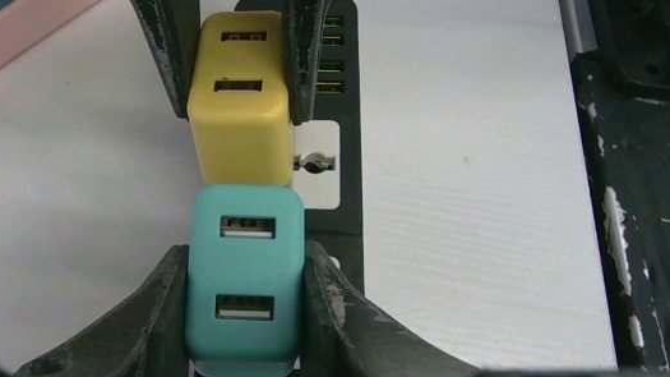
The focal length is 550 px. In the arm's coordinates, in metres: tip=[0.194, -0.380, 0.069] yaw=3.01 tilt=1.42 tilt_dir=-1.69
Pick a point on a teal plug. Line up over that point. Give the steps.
Teal plug: pixel (248, 242)
Where the gripper would land: (248, 254)
Offset right in the image ≈ 0.001 m
Offset up in the image ≈ -0.009 m, ignoring height (the point only appears above the landing spot because of the viewpoint)
Image right, in the arm's axes = (cos(yaw), sin(yaw)) = (cos(3.01), sin(3.01)) = (-0.991, 0.131)
Image up, in the arm's axes = (-sin(yaw), cos(yaw)) = (-0.131, -0.991)
Move = offset right · image right + offset up · image up = 0.001 · (-0.991, 0.131) + (-0.009) · (-0.131, -0.991) = (0.000, 0.009) m
Goal = tip + move = (0.194, -0.380) + (0.000, 0.009) = (0.194, -0.371) m
Length of the move = √(0.000² + 0.009²) = 0.009 m
Lined up already (within 0.02 m)? 0.009 < 0.02, so yes
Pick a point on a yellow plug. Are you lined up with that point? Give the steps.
Yellow plug: pixel (236, 104)
Where the gripper would land: (248, 254)
Offset right in the image ≈ -0.002 m
Offset up in the image ≈ 0.027 m
Image right, in the arm's axes = (cos(yaw), sin(yaw)) = (cos(3.01), sin(3.01)) = (-0.991, 0.131)
Image up, in the arm's axes = (-sin(yaw), cos(yaw)) = (-0.131, -0.991)
Move = offset right · image right + offset up · image up = -0.002 · (-0.991, 0.131) + 0.027 · (-0.131, -0.991) = (-0.002, -0.027) m
Goal = tip + move = (0.194, -0.380) + (-0.002, -0.027) = (0.192, -0.407) m
Length of the move = √((-0.002)² + (-0.027)²) = 0.027 m
Lined up (within 0.02 m)? 0.027 ≥ 0.02, so no
